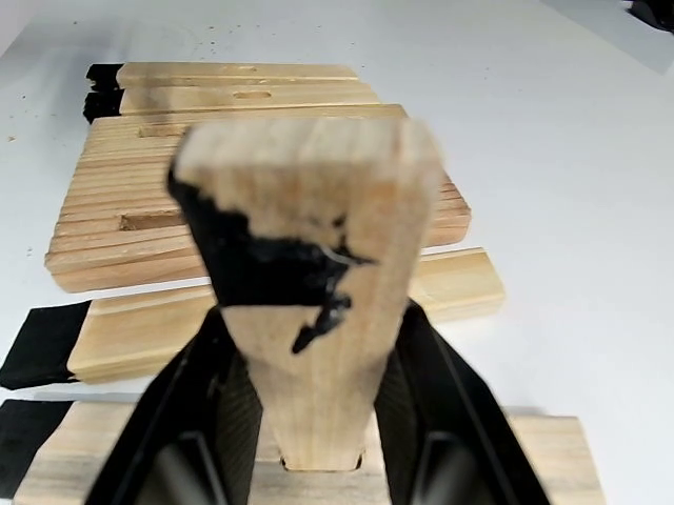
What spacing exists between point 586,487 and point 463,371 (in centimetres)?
10.0

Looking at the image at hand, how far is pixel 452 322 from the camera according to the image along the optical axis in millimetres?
154

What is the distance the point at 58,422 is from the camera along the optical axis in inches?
4.64

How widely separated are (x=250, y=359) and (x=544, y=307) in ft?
0.510

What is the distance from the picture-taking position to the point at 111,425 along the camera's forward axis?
0.385ft

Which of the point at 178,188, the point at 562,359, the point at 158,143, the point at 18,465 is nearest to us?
the point at 178,188

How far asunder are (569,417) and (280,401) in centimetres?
12.4

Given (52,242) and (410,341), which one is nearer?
(410,341)

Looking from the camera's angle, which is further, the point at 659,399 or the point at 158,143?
the point at 158,143

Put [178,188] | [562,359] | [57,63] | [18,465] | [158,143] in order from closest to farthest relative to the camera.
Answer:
[178,188], [18,465], [562,359], [158,143], [57,63]

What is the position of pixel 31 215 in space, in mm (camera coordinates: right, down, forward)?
(-174, -32, 184)

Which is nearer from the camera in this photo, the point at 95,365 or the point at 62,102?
the point at 95,365

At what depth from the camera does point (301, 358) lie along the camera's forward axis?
0.202ft

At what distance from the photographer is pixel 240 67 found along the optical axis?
260 mm

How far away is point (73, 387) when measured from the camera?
0.129 m

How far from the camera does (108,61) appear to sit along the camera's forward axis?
28.4 centimetres

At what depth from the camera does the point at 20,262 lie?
0.165m

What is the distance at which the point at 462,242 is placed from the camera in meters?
0.180

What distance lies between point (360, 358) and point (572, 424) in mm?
119

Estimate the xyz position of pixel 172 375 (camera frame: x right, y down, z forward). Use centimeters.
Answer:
(-3.0, 2.0, 6.1)

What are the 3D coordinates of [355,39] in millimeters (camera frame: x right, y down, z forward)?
(25, -240, 332)

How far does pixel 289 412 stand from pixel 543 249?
0.172 m

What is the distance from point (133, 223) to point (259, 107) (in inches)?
5.01
